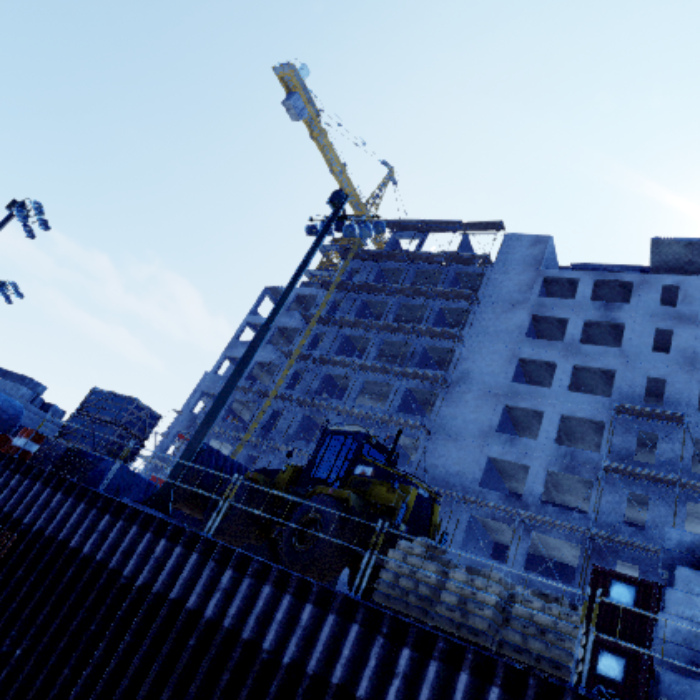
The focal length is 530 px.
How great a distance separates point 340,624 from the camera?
9589 millimetres

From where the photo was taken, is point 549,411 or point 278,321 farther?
point 278,321

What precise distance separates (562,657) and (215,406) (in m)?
10.2

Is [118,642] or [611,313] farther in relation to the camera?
[611,313]

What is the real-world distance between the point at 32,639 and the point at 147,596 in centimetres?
267

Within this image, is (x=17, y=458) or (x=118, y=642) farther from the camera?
(x=17, y=458)

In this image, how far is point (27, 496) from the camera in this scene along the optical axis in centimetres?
1525

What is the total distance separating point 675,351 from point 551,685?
106 ft

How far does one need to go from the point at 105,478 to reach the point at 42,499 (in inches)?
60.4

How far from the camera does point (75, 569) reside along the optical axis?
12892 millimetres

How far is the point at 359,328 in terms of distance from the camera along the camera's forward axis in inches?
1850

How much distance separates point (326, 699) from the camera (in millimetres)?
8935

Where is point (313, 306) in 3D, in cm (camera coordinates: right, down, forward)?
(-321, -423, 5165)

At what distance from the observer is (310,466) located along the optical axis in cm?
1635

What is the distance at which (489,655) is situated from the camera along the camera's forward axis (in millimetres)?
8288

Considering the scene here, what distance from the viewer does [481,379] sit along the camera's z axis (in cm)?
3883

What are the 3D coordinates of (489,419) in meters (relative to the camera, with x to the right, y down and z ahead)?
(9.96, 4.88, 36.73)

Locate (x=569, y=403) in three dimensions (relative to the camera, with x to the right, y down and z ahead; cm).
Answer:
(1498, 360, 3472)

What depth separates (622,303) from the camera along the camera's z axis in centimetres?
3705

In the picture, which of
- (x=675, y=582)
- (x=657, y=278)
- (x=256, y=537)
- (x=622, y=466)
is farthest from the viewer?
(x=657, y=278)

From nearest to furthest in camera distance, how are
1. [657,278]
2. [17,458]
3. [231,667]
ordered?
1. [231,667]
2. [17,458]
3. [657,278]

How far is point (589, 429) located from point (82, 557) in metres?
32.2

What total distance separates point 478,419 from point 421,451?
459 centimetres
